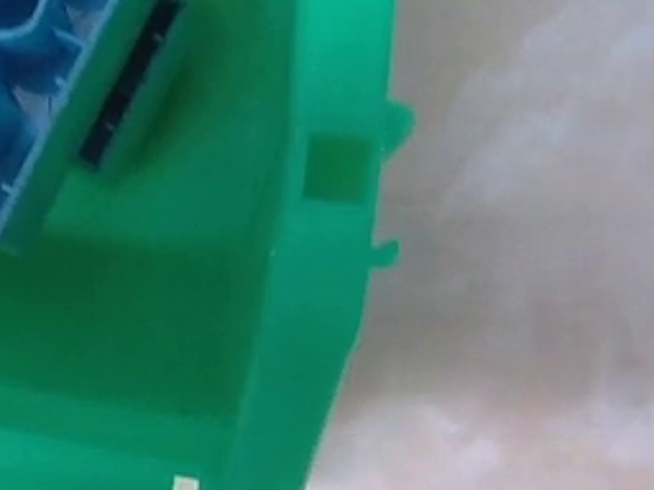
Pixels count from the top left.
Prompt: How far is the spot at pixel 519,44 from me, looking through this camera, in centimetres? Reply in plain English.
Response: The estimated depth of the spot at pixel 519,44 from the camera is 18.8 centimetres.

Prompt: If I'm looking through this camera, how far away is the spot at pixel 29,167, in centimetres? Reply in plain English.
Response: The spot at pixel 29,167 sits 13.0 centimetres from the camera.

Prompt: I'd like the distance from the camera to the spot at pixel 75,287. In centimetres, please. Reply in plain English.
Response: The camera is separated from the spot at pixel 75,287 by 17.5 centimetres.

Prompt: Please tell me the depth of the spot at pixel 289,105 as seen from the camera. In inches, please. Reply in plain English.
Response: From the viewpoint of this photo, the spot at pixel 289,105 is 4.2 inches away.

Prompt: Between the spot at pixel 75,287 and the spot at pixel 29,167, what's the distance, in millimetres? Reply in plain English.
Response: The direct distance between the spot at pixel 75,287 and the spot at pixel 29,167 works out to 49 millimetres.

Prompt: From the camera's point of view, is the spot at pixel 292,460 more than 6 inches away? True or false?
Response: false

